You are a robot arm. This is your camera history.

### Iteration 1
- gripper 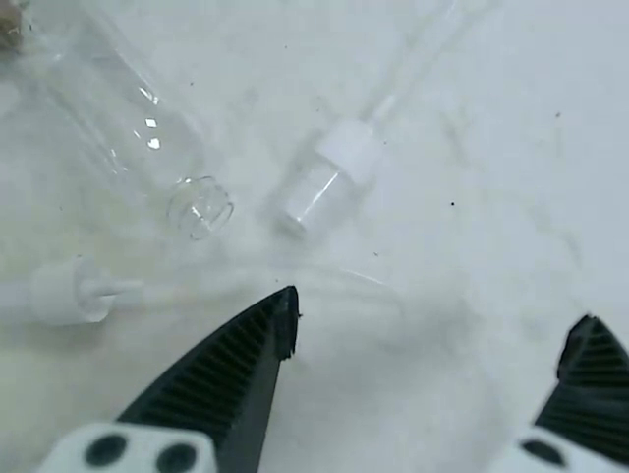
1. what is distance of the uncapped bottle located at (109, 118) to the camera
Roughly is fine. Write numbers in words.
eighteen centimetres
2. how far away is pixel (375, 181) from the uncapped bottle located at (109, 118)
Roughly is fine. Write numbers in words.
eleven centimetres

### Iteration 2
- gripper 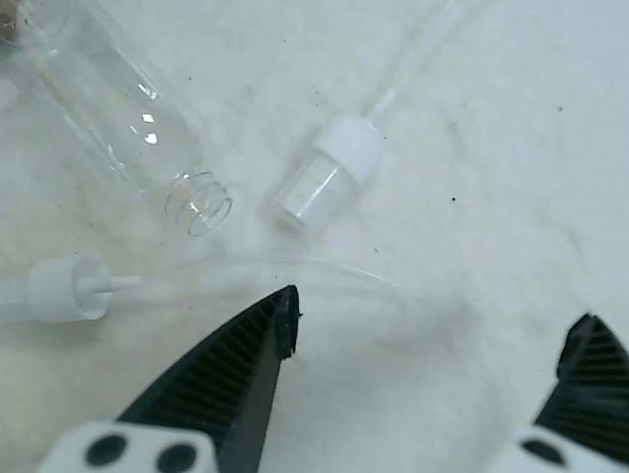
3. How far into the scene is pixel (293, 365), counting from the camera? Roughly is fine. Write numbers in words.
fifteen centimetres
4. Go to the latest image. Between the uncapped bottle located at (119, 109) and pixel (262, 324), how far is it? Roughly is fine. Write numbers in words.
twelve centimetres
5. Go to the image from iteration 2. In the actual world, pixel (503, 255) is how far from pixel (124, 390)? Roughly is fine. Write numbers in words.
fourteen centimetres

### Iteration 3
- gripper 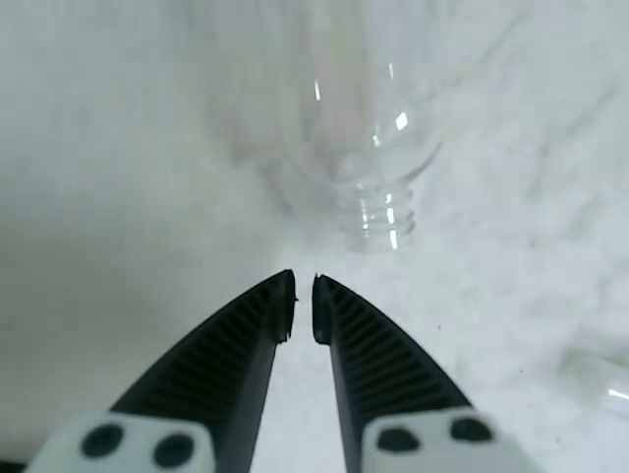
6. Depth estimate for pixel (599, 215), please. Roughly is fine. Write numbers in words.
sixteen centimetres
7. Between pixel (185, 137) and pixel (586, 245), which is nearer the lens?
pixel (185, 137)
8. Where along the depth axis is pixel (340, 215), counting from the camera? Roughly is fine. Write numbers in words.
fifteen centimetres

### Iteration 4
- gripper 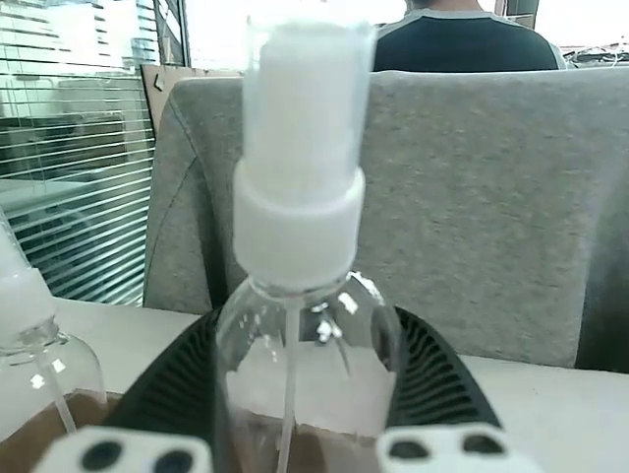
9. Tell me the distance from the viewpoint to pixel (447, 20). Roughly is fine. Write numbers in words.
seventy-five centimetres
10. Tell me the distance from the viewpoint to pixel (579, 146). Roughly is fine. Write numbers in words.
twenty-nine centimetres
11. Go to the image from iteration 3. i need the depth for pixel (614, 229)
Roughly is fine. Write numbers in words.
sixteen centimetres
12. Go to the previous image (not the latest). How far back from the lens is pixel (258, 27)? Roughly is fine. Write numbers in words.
fourteen centimetres

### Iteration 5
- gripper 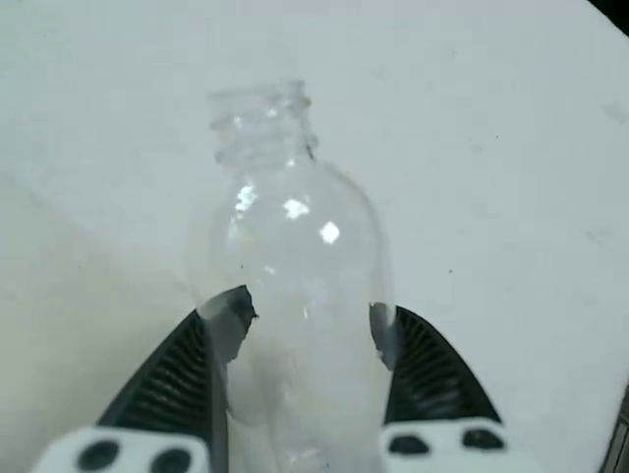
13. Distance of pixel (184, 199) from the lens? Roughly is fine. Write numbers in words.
sixteen centimetres
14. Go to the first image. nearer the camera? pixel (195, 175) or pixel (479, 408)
pixel (479, 408)
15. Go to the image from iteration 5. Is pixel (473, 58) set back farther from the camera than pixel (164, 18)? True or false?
true

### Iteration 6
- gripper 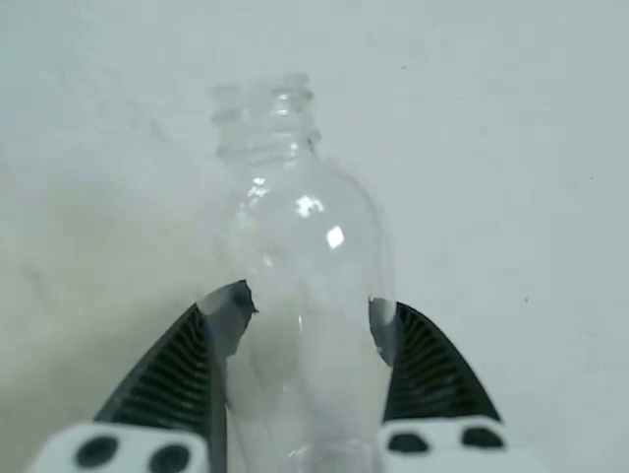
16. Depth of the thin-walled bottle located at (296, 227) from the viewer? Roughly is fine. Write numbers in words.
fifteen centimetres
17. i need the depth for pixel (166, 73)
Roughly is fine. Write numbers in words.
fifteen centimetres
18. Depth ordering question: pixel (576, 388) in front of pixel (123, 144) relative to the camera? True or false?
false
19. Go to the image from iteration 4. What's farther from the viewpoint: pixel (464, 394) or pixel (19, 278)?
pixel (19, 278)
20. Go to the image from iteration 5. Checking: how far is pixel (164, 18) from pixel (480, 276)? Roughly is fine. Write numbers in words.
seventeen centimetres
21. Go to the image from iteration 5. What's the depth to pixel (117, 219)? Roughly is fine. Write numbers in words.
fifteen centimetres
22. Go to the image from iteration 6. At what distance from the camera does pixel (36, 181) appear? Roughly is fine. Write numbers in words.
thirteen centimetres
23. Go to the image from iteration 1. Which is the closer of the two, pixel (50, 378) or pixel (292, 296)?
pixel (292, 296)
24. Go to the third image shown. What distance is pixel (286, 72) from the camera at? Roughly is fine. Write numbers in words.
fourteen centimetres
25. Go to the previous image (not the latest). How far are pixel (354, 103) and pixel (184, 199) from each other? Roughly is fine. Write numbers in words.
nine centimetres
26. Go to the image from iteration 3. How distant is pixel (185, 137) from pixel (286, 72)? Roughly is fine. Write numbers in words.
four centimetres
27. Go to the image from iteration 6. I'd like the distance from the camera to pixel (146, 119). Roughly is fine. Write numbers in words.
fourteen centimetres
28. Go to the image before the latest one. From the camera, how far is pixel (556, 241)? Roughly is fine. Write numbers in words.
twenty centimetres
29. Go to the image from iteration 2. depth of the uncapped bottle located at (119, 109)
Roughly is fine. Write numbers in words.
eighteen centimetres
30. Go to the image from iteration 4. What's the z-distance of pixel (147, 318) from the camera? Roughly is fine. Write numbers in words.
forty centimetres
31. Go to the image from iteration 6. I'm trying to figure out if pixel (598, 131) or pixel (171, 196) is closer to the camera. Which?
pixel (171, 196)
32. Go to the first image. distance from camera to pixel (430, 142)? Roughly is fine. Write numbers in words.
seventeen centimetres
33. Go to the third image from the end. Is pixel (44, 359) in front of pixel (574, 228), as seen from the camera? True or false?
true
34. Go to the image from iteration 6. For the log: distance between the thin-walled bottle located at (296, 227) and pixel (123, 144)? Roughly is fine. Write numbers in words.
six centimetres
